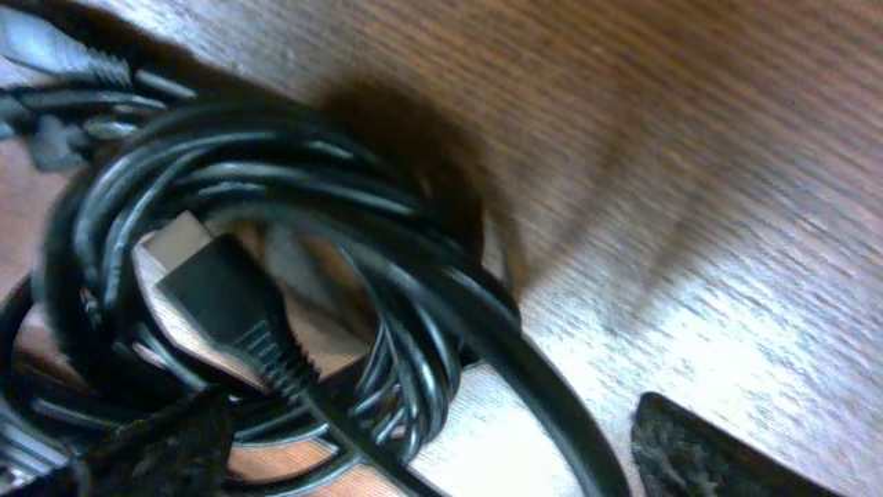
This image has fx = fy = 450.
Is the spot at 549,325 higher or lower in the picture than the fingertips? Higher.
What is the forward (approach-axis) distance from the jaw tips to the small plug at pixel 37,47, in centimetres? 4.7 centimetres.
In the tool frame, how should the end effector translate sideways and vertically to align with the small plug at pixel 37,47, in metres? 0.098 metres to the left and 0.070 metres up.
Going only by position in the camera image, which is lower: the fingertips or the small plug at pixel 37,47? The fingertips.
